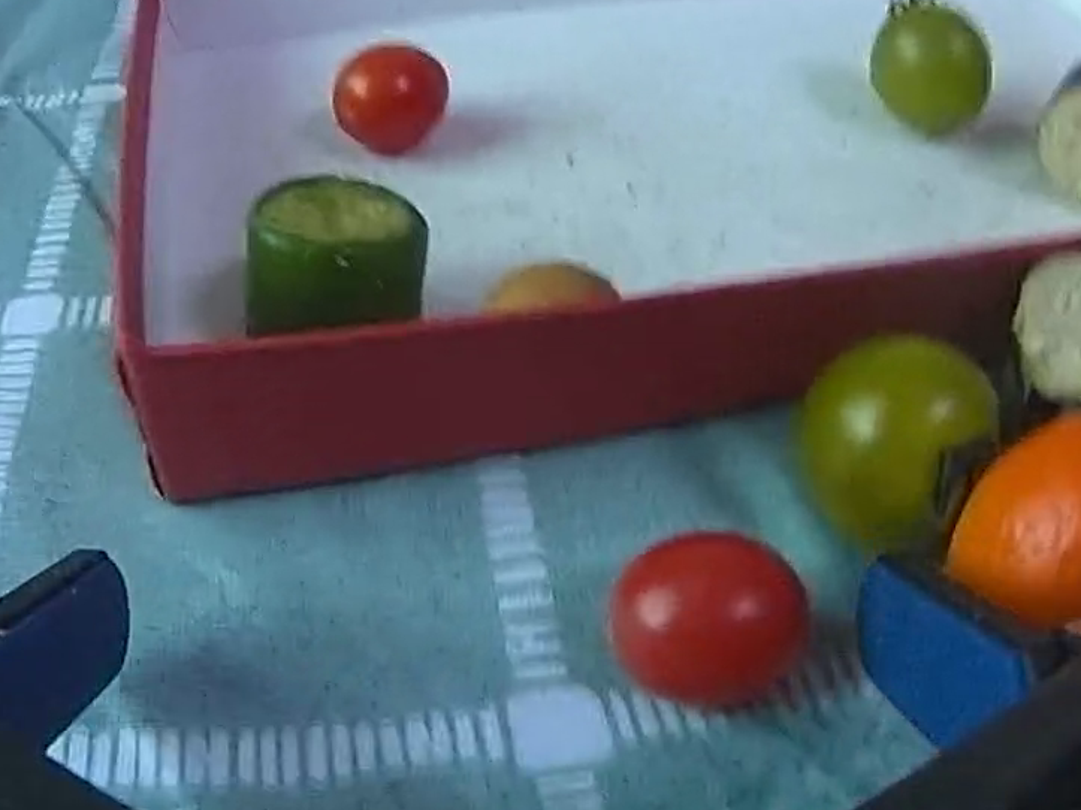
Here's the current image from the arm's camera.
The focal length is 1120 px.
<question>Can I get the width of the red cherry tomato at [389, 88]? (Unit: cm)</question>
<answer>2.5 cm</answer>
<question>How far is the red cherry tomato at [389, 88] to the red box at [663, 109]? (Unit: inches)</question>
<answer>2.9 in</answer>
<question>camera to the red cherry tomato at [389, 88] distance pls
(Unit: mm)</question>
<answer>254 mm</answer>
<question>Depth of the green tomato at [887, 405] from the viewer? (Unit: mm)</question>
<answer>159 mm</answer>
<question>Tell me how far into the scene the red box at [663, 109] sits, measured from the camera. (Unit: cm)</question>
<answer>28.4 cm</answer>
